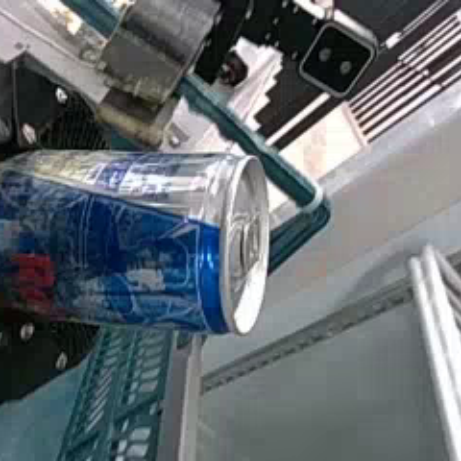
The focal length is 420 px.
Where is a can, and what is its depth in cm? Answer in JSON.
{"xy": [85, 235], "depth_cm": 11.5}
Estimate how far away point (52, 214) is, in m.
0.119
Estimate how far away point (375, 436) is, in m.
0.374
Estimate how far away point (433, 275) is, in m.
0.222
